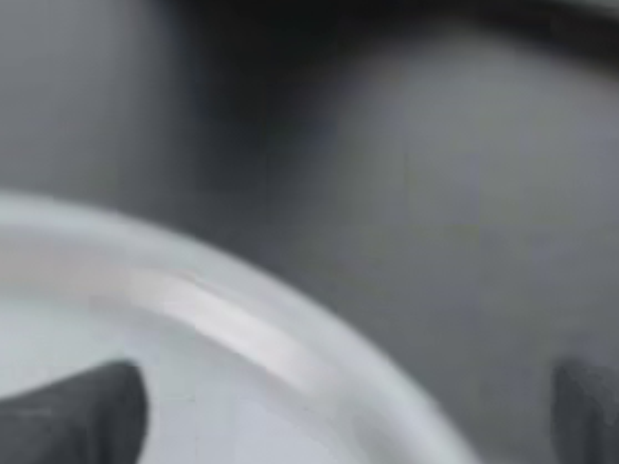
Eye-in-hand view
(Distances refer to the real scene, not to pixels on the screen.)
How far from the point at x=72, y=156 is the point at x=396, y=420?
16.5 cm.
In this photo, does the point at x=216, y=147 lie less than 81 cm from the point the shot was taken from?
Yes.
Measure how far the point at x=225, y=249 and the point at x=5, y=185 are from each other.
7.9 cm.
Tell me which of the point at x=191, y=334 and the point at x=480, y=207 sits nearer to the lens.
The point at x=191, y=334.
